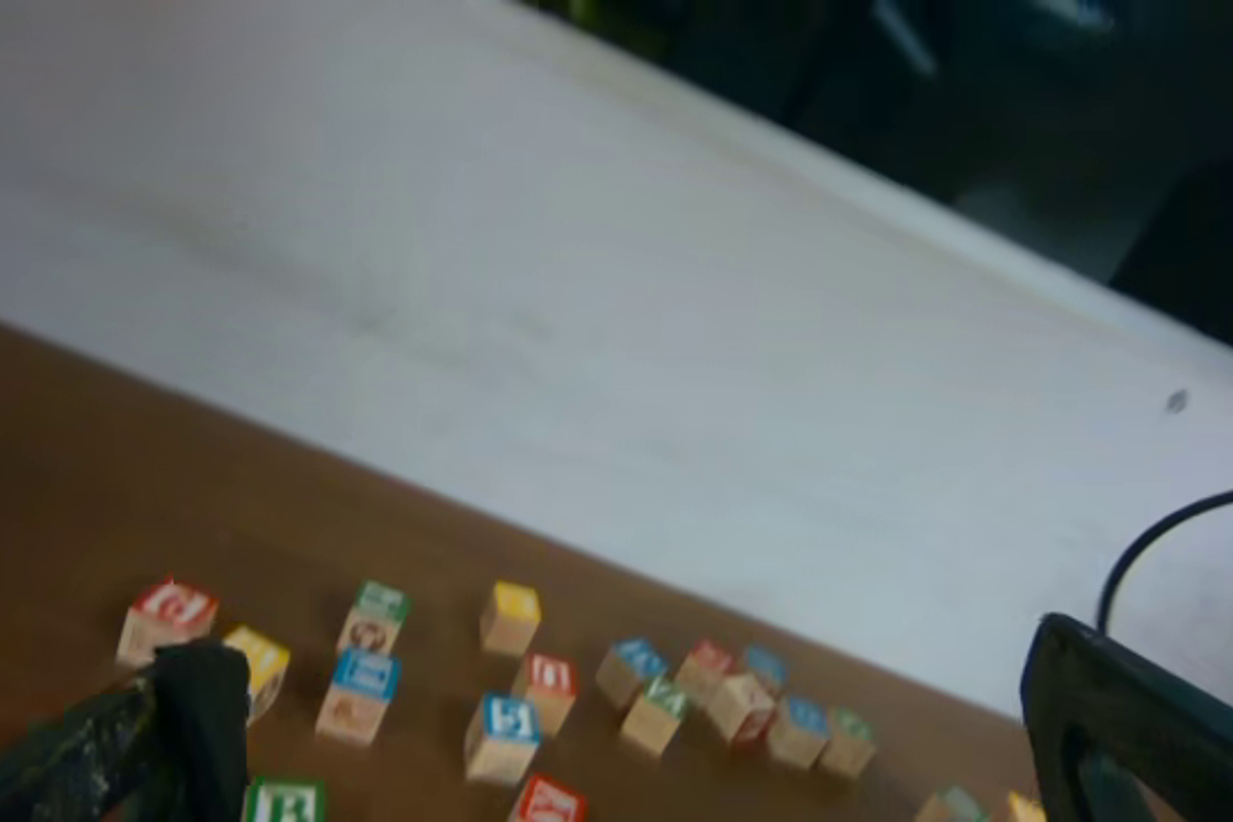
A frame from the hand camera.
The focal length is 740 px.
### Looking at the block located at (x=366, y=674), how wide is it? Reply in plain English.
Side to side, the width of the block located at (x=366, y=674) is about 3.0 centimetres.

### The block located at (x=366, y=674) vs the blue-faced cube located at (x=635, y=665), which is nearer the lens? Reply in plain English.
Comparing the block located at (x=366, y=674) with the blue-faced cube located at (x=635, y=665), the nearer to the camera is the block.

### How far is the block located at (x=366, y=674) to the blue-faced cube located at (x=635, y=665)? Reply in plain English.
Straight-line distance, the block located at (x=366, y=674) to the blue-faced cube located at (x=635, y=665): 18.0 centimetres.

